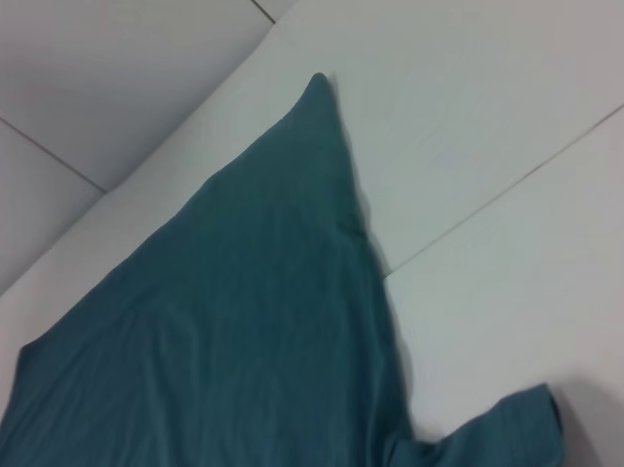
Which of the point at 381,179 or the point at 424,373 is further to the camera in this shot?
the point at 381,179

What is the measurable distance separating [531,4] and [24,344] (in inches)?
29.98

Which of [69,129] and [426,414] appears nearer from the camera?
[426,414]

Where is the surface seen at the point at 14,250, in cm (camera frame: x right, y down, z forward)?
(-51.6, 3.0, 109.4)

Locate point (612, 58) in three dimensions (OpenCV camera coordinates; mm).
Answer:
(174, -101, 361)

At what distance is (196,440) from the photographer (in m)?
0.430

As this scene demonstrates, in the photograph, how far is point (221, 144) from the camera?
0.759 metres

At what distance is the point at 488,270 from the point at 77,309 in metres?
0.596

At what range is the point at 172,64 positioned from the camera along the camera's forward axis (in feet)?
2.941

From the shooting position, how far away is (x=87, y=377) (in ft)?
2.081

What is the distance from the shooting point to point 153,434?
477 millimetres

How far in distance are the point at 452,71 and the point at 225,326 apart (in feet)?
0.873

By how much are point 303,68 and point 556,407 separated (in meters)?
0.523

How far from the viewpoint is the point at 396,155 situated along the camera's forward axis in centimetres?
46.4

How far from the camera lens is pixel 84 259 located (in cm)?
89.7

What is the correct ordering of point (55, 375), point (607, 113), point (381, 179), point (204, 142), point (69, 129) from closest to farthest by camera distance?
point (607, 113), point (381, 179), point (55, 375), point (204, 142), point (69, 129)

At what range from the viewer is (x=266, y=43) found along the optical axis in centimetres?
86.4

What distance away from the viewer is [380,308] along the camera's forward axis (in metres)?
0.378

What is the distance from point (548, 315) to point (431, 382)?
2.71 inches

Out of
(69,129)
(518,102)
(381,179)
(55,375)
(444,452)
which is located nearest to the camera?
(444,452)

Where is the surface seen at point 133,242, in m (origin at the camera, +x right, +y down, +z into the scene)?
(-0.223, 0.012, 0.781)

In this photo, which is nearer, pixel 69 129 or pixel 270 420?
pixel 270 420

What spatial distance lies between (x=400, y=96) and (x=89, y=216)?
67.1 centimetres
